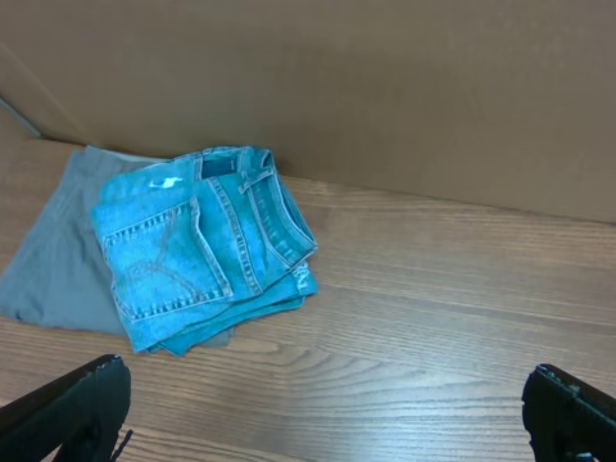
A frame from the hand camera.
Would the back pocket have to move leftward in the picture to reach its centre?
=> no
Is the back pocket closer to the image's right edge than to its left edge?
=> no
